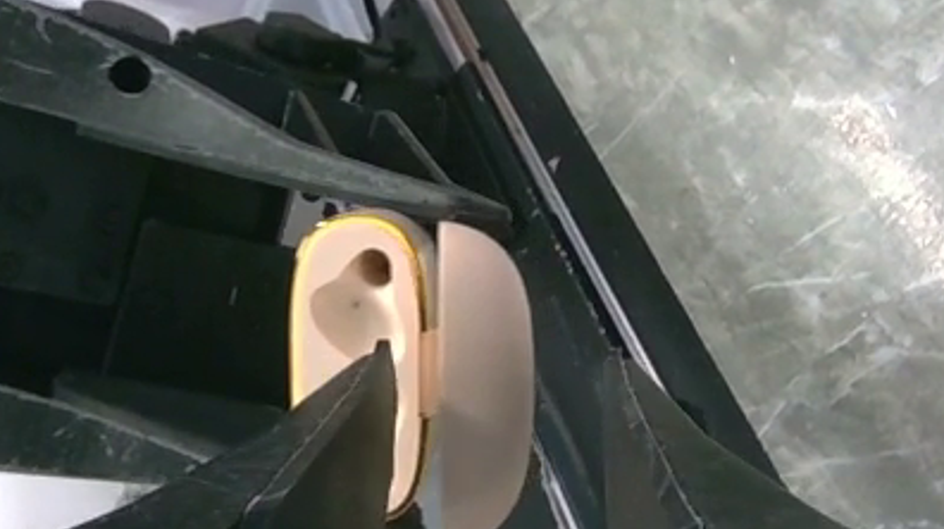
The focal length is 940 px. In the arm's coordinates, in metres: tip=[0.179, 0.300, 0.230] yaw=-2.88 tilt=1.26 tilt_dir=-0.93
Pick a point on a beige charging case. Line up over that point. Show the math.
Beige charging case: at (446, 296)
Going straight down, the gripper lands at: (496, 378)
Gap right in the picture ≈ 0.005 m, ignoring height (the point only appears left of the landing spot because of the viewpoint)
Gap up in the picture ≈ 0.010 m
Picture right, in the arm's axes = (cos(yaw), sin(yaw)) = (cos(-2.88), sin(-2.88)) = (-0.966, -0.259)
Picture up, in the arm's axes = (-sin(yaw), cos(yaw)) = (0.259, -0.966)
Move = gap right * picture right + gap up * picture up = 0.005 * (-0.966, -0.259) + 0.010 * (0.259, -0.966) = (-0.002, -0.011) m
Goal = tip + move = (0.179, 0.300) + (-0.002, -0.011) = (0.177, 0.289) m
Distance to move = sqrt((-0.002)^2 + (-0.011)^2) = 0.011 m
Lined up already (within 0.02 m)? 0.011 < 0.02, so yes
